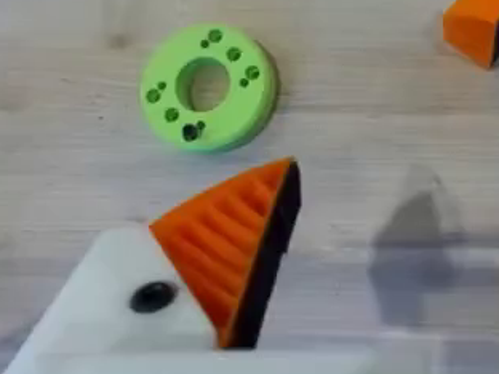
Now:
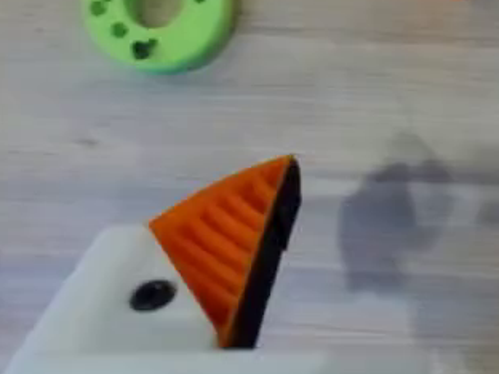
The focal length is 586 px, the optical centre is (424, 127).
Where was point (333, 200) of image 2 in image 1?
[365, 264]
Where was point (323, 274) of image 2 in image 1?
[362, 340]
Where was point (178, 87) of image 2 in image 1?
[225, 164]
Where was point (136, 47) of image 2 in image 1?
[186, 129]
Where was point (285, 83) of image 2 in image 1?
[323, 157]
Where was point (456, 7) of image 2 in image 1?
[481, 79]
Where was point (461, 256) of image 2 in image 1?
[496, 320]
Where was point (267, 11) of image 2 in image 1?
[307, 91]
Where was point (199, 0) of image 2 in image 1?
[243, 84]
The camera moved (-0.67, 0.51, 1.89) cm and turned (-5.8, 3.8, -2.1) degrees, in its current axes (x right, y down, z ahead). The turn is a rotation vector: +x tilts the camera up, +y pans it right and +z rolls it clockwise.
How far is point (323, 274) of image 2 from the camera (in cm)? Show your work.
Same point in image 1: (362, 340)
Lens distortion: small
Corrected for the turn = (362, 340) rotated by (5.8, -3.8, 2.1) degrees = (318, 274)
Parallax in x = 318 − 323 = -5 px, too small to triangulate
Estimated depth ≈ 37.0 cm
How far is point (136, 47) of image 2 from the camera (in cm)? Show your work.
Same point in image 1: (186, 129)
Lens distortion: small
Corrected for the turn = (186, 129) rotated by (5.8, -3.8, 2.1) degrees = (139, 59)
Parallax in y = 59 − 47 = 12 px
Pixels from centre = 59 − 127 = -68 px
Depth = (focal length × move down − pixels from centre × move ahead) / parallax = (586 × 0.51 − (-68) × 1.89) / 12 = (298.86 − (-128.52)) / 12 = 427.38 / 12 = 35.6 cm
